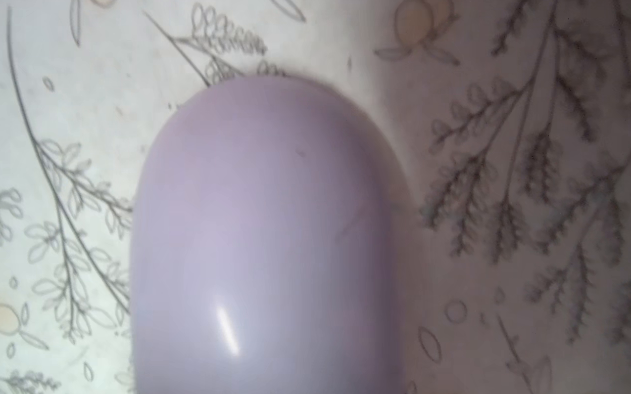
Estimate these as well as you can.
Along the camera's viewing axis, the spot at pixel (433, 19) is 83 millimeters out.
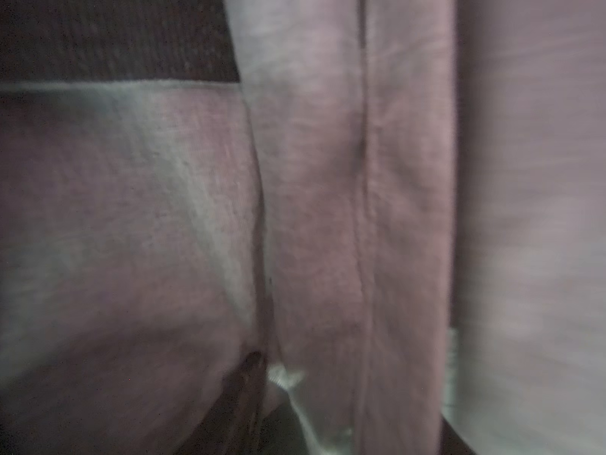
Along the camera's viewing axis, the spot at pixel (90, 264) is 78 millimeters out.
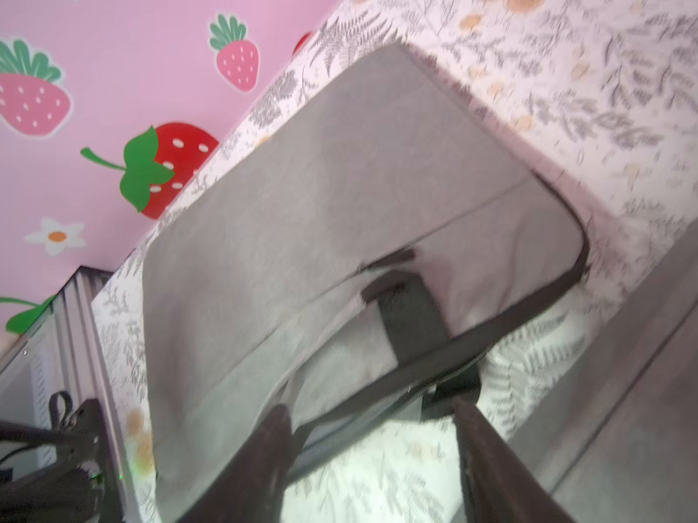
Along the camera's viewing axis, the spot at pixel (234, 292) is 301 millimeters out.
